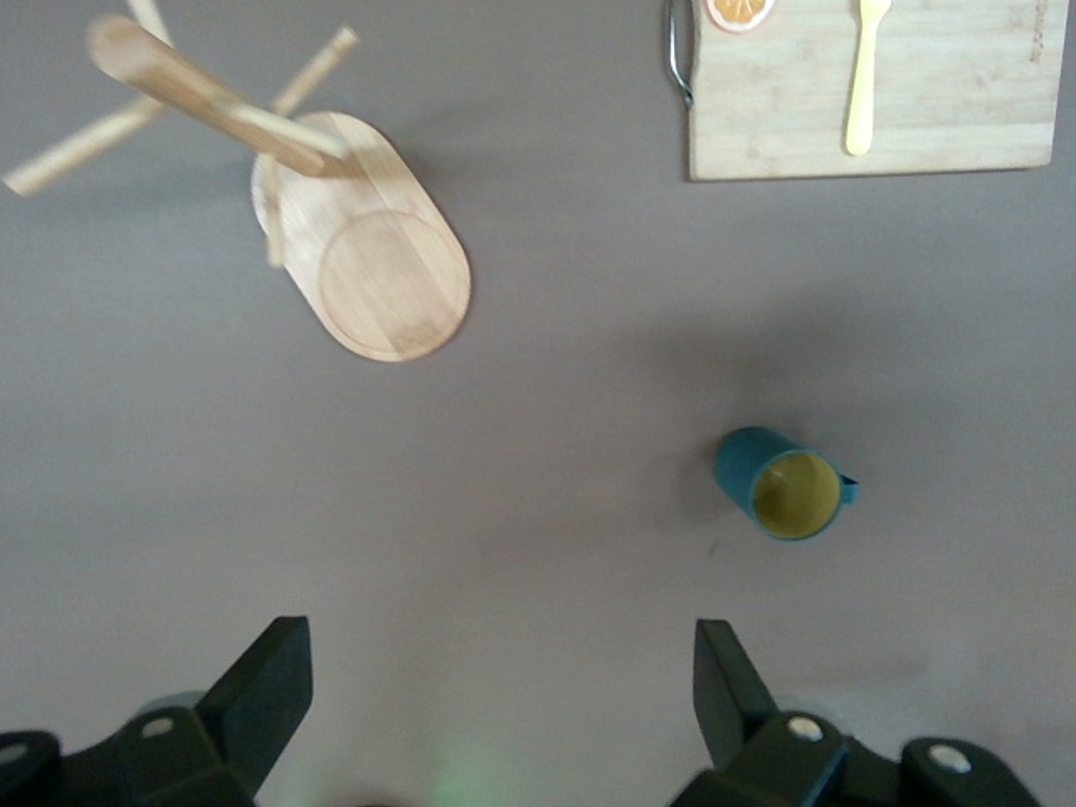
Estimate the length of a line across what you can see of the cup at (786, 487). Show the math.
Physical span ≈ 11.8 cm
Opposite edges: (726, 436), (829, 523)
Apparent span = √((829 - 726)² + (523 - 436)²) = 135 px
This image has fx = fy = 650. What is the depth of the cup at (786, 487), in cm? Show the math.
Distance from the camera = focal length · physical span / apparent span = 650 · 11.8 / 135 = 56.8 cm
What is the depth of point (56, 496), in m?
0.59
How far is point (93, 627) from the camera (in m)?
0.61
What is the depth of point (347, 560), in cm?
62.2
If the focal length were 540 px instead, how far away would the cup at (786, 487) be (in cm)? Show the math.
Distance from the camera = focal length · physical span / apparent span = 540 · 11.8 / 135 = 47.2 cm
